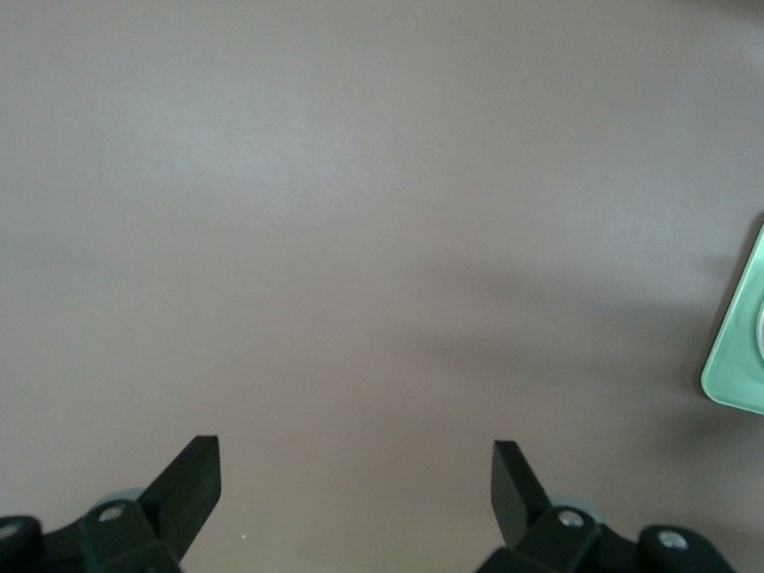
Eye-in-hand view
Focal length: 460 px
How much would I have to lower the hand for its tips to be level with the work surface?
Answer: Approx. 44.7 centimeters.
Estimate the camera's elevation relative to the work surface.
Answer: Approx. 59.8 centimeters.
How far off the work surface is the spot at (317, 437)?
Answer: Approx. 0.0 centimeters.
